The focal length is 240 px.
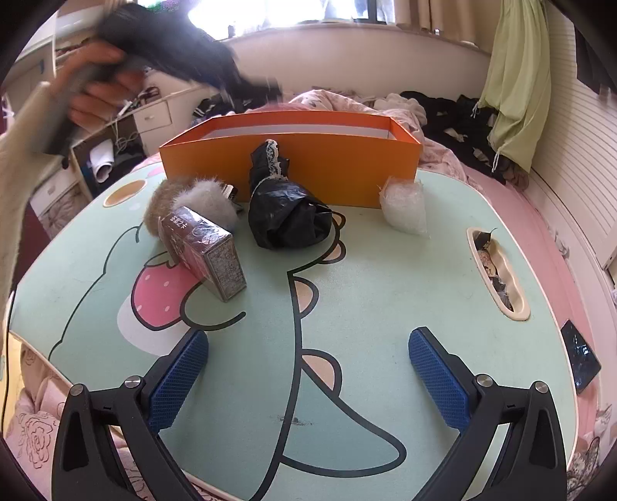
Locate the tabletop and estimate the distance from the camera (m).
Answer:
(386, 270), 0.152 m

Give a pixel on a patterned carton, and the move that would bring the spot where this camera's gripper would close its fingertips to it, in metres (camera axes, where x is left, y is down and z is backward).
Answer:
(206, 251), offset (0.051, -0.042, 0.020)

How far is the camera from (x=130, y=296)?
0.448 ft

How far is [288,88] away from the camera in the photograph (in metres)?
1.146

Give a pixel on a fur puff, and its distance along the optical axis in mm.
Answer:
[193,202], 143 mm

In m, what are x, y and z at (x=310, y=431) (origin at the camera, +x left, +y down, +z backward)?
(-0.001, 0.073, -0.083)

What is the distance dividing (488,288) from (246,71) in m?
1.645

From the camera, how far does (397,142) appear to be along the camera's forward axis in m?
0.159

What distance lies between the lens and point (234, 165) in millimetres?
197

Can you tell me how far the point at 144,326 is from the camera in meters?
0.120

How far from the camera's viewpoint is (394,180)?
178mm

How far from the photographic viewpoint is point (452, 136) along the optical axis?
2.824ft

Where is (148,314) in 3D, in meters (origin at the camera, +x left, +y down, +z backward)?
(0.104, 0.034, -0.126)

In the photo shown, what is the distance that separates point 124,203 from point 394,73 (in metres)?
1.357

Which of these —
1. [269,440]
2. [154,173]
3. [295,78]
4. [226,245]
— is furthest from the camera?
[295,78]

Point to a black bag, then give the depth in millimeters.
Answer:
[287,216], 147 millimeters

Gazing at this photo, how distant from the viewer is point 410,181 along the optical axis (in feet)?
0.580

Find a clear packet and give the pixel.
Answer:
(403, 210)

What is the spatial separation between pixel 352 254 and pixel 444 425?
0.123 m

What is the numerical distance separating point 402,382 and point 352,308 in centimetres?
5.0

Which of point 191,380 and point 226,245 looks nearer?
point 191,380

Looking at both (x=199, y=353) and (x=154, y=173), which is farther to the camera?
(x=154, y=173)
